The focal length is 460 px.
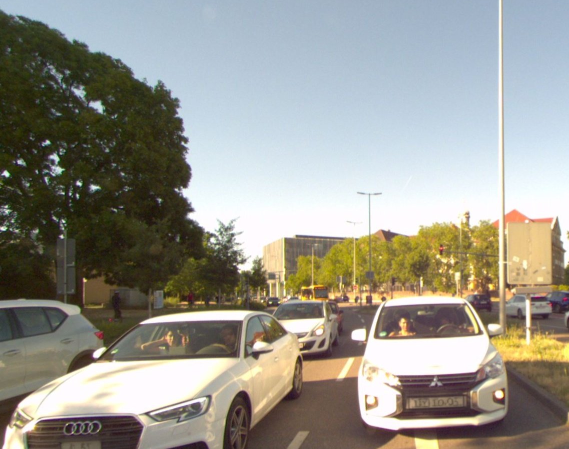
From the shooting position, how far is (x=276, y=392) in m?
5.66

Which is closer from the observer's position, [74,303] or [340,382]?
[340,382]

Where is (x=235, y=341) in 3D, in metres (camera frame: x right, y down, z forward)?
(-0.49, 1.33, 5.39)

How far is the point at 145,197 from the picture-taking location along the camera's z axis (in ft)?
115

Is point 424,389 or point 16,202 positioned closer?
point 424,389

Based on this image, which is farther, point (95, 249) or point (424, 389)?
point (95, 249)

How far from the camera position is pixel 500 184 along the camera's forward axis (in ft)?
43.0

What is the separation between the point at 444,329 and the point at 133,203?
1146 inches

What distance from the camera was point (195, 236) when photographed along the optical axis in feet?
124

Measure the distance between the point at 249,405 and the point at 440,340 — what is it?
101 inches

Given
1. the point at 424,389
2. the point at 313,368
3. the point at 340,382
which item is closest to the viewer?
the point at 424,389

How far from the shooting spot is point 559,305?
27022 millimetres

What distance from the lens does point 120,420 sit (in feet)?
12.7

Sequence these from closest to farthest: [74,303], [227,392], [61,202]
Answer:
[227,392], [61,202], [74,303]

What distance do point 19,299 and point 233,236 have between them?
18563 mm

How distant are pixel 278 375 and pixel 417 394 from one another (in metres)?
2.35

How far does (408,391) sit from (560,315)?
2662 cm

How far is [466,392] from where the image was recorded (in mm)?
4014

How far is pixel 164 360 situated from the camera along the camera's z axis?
239 inches

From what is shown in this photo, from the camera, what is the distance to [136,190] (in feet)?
108

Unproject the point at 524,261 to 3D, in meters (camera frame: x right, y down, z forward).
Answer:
(6.12, 0.84, 10.55)

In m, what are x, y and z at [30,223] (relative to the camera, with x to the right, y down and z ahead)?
(-13.68, 0.36, 32.06)

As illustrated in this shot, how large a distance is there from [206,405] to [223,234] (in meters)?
32.0
